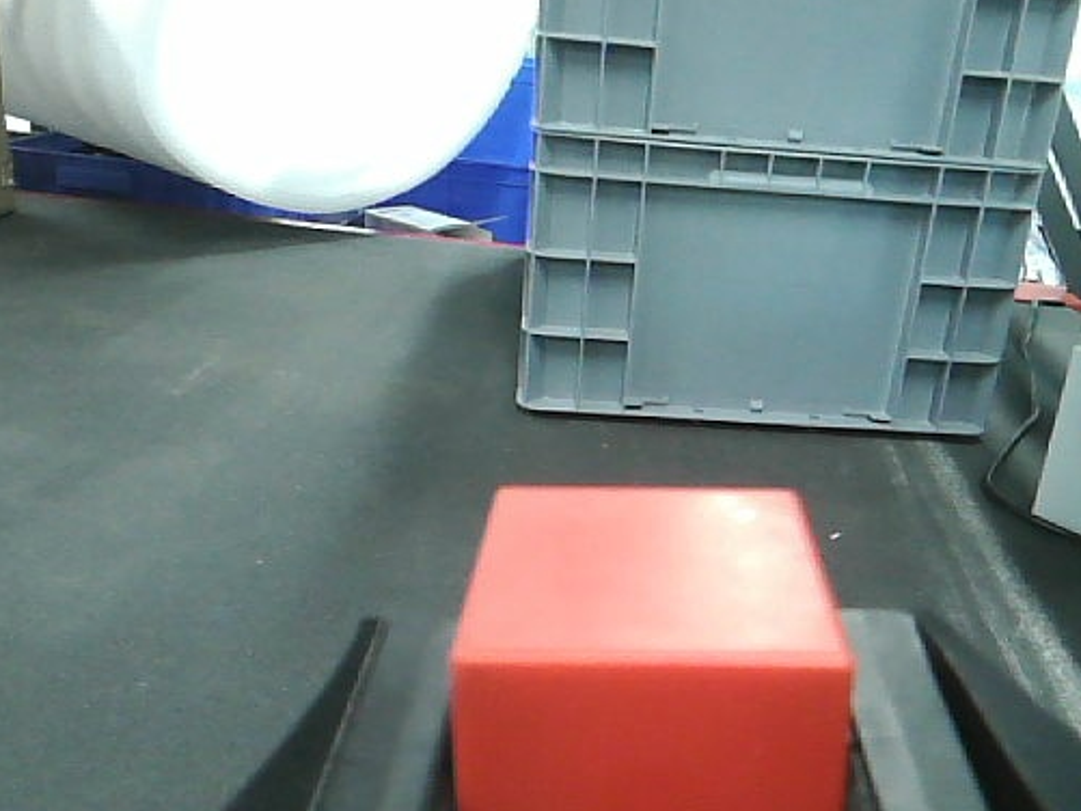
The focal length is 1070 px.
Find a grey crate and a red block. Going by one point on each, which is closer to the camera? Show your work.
Grey crate: at (786, 193), depth ~ 82.7 cm
Red block: at (652, 775), depth ~ 8.7 cm
Depths: 8.7 < 82.7
Answer: red block
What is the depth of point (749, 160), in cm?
81.8
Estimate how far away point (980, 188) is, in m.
0.83
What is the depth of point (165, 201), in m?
1.49
